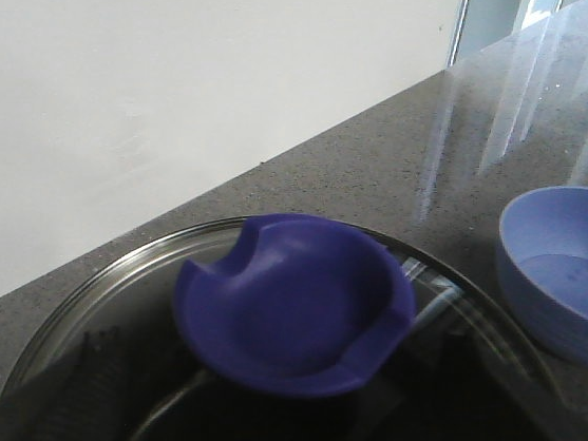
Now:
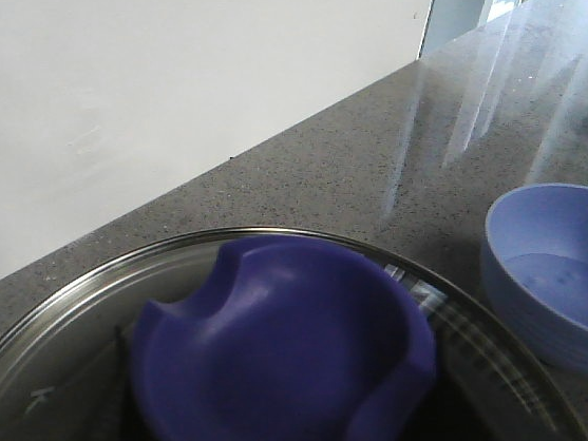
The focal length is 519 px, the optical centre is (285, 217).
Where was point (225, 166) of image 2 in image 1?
[256, 170]
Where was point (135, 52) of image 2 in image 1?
[176, 65]
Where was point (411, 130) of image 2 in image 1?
[435, 137]
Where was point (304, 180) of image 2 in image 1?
[330, 184]
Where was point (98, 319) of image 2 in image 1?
[143, 290]
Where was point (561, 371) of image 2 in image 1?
[572, 365]
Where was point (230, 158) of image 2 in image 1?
[261, 163]
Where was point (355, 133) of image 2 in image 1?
[380, 140]
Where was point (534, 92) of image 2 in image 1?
[561, 100]
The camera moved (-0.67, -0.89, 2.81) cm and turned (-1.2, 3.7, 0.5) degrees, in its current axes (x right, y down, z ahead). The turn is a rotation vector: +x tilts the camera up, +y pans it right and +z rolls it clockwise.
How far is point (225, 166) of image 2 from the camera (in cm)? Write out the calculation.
In image 1: (256, 170)
Lens distortion: small
With the camera's turn undone = (256, 170) rotated by (1.2, -3.7, -0.5) degrees = (222, 159)
Parallax in y = 159 - 166 = -7 px, too small to triangulate
Estimated depth ~ 48.0 cm
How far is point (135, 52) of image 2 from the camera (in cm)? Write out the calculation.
In image 1: (176, 65)
Lens distortion: small
With the camera's turn undone = (176, 65) rotated by (1.2, -3.7, -0.5) degrees = (138, 52)
Parallax in x = 138 - 135 = 3 px, too small to triangulate
Estimated depth ~ 35.8 cm
